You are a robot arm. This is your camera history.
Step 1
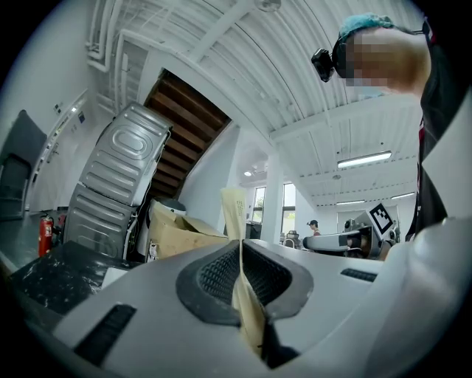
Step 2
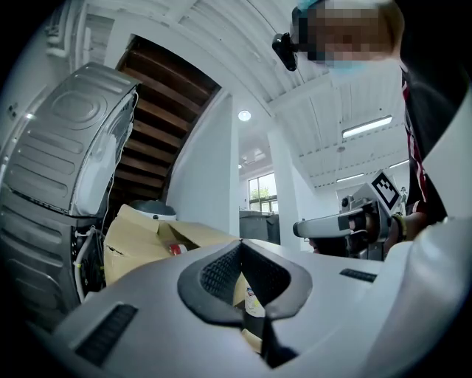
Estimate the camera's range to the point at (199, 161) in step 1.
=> approx. 2.41 meters
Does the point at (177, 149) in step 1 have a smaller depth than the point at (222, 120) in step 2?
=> nope
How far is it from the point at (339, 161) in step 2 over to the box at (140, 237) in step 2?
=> approx. 4.56 meters
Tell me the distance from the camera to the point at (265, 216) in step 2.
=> approx. 1.14 meters
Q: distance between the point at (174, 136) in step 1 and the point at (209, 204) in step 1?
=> approx. 1.32 meters
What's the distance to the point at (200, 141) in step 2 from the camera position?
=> approx. 1.41 meters
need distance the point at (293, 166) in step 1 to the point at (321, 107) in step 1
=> approx. 1.67 meters
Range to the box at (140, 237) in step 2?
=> approx. 0.37 meters
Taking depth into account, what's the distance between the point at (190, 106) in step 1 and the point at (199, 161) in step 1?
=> approx. 1.22 meters
